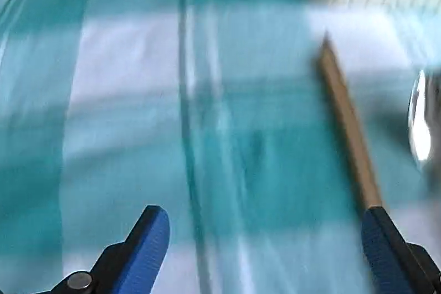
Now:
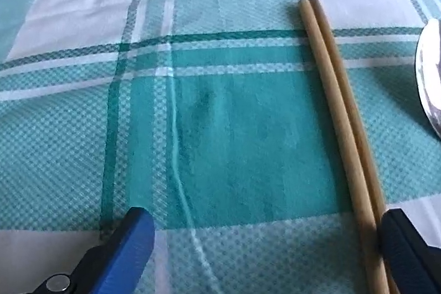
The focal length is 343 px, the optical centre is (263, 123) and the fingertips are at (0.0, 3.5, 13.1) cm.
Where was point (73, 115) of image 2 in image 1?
[154, 160]
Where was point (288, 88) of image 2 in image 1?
[317, 129]
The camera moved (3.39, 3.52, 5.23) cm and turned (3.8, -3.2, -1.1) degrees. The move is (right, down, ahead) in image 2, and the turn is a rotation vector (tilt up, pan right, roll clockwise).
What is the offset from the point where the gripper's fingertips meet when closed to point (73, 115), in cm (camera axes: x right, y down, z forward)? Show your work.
Same point in image 1: (154, 160)
Lens distortion: too large to triangulate
Depth by eye ≈ 14.0 cm
Right of the camera ≈ -8.7 cm
Down from the camera ≈ -0.4 cm
From the fingertips = (right, down, depth) − fingertips = (-8.7, -0.4, 14.0) − (0.0, 3.5, 13.1) = (-8.7, -3.9, 0.9) cm
Between the fingers? no
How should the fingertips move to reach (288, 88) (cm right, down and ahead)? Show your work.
Same point in image 1: (317, 129)
Lens distortion: small
Without the rotation = (317, 129) rotated by (-3.8, 3.2, 1.1) degrees = (337, 153)
Parallax in y = 153 − 88 = 65 px
Pixels from centre = 153 − 123 = 30 px
Depth = (focal length × move down − pixels from centre × move ahead) / parallax = (343 × 3.52 − 30 × 5.23) / 65 = (1207.36 − 156.9) / 65 = 1050.46 / 65 = 16.2 cm
Right of the camera = (x − centre x) × depth / focal length = (288 − 263) × 16.2 / 343 = 1.2 cm
Down from the camera = (y − centre y) × depth / focal length = (88 − 123) × 16.2 / 343 = -1.7 cm
From the fingertips = (right, down, depth) − fingertips = (1.2, -1.7, 16.2) − (0.0, 3.5, 13.1) = (1.2, -5.2, 3.1) cm
Between the fingers? no
